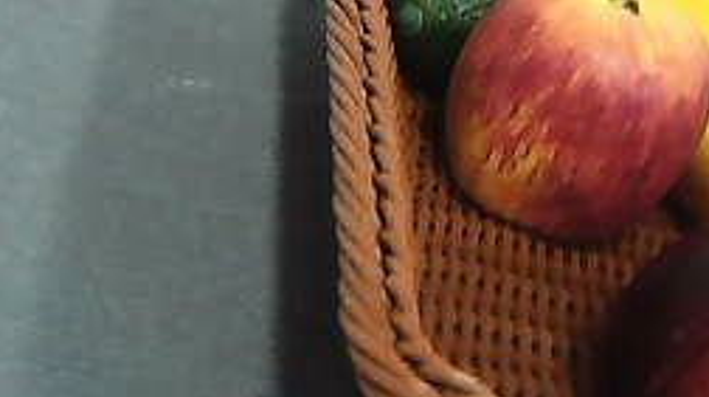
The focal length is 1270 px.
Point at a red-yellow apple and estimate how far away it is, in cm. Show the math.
Location: (583, 88)
Opposite edges: (460, 60), (695, 148)
Size in pixels = sqrt((695 - 460)^2 + (148 - 60)^2) = 251 px
Physical size: about 6.6 cm
Distance = focal length * physical size / size in pixels = 1270 * 6.6 / 251 = 33.4 cm
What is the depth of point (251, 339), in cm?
31.0
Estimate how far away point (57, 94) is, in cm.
37.7
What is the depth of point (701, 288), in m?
0.27
